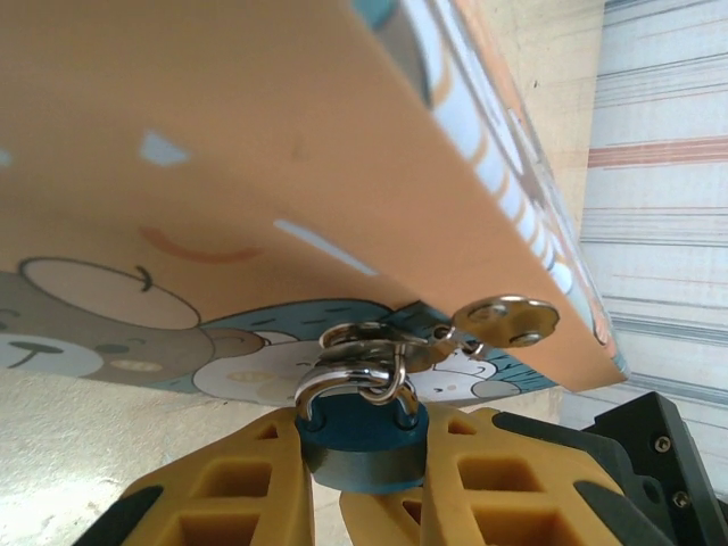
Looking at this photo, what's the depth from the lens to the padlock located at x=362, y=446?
76 mm

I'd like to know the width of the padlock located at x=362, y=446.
24 mm

